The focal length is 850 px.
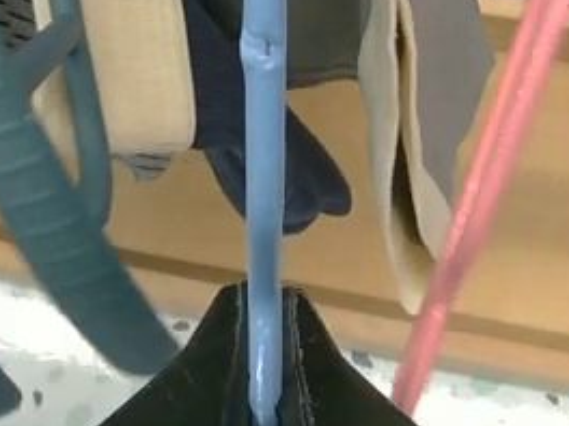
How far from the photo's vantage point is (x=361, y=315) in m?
0.50

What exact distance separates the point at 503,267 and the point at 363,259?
0.295ft

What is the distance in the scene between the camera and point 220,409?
9.1cm

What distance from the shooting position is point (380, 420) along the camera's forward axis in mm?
88

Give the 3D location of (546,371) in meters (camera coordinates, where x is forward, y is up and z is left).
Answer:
(0.481, -0.089, -0.148)

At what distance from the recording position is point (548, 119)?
0.57 m

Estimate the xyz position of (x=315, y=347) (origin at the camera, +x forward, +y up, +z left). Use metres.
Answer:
(0.113, -0.018, -0.004)

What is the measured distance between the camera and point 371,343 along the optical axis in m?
0.50

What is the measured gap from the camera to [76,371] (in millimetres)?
547

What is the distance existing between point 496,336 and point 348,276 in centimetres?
10.0

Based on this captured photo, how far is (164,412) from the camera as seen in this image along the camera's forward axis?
3.54 inches

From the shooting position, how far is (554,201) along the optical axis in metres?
0.56

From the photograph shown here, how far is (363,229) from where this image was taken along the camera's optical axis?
0.56 metres

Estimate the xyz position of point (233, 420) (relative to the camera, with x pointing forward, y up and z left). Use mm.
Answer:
(90, -22, 5)
